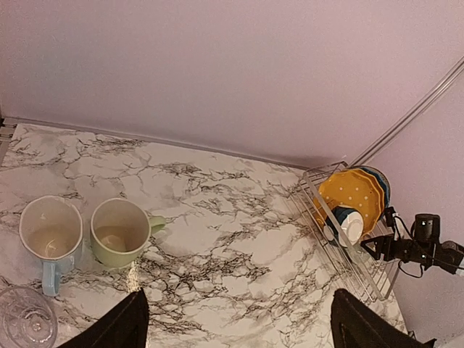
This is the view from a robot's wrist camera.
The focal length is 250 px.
**Question:** Loading items starting from the right side of the image, is the light-blue mug at [51, 222] loaded after or before the pale-green mug at [121, 228]? Answer in JSON.
**Answer:** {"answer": "after"}

**Question:** From the camera's viewpoint, should the light-blue mug at [51, 222] be moved left or right to close the sideways gap to the pale-green mug at [121, 228]? Answer in JSON.
**Answer:** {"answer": "right"}

